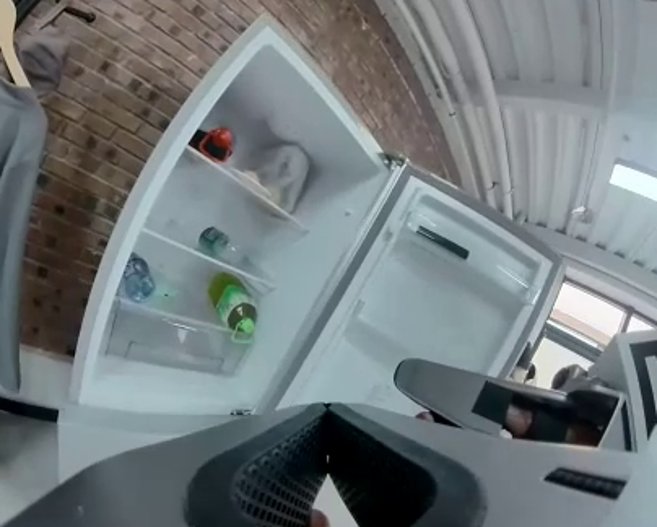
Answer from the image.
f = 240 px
Need the farther of the spot at pixel (358, 371) and the spot at pixel (178, 130) from the camera.
1. the spot at pixel (358, 371) 2. the spot at pixel (178, 130)
1
How far is the spot at pixel (524, 264) to the spot at pixel (251, 298)?
1. 29.0 inches 2. 67.2 inches 3. 44.2 inches
1
Let me know how far beyond the spot at pixel (327, 122) the spot at pixel (109, 225) sits along the viewing direction.
1. 11.4 inches 2. 5.7 inches
2
Check whether the spot at pixel (251, 298) lies at a greater depth than the spot at pixel (384, 111).
1. Yes 2. No
2
What depth does the camera see the spot at pixel (524, 264) at?
1. 19.8 inches 2. 10.1 inches
1
how far the spot at pixel (327, 122) from the spot at pixel (109, 225)
1. 81.2 inches 2. 50.1 inches 3. 30.9 inches 4. 131.5 inches
3
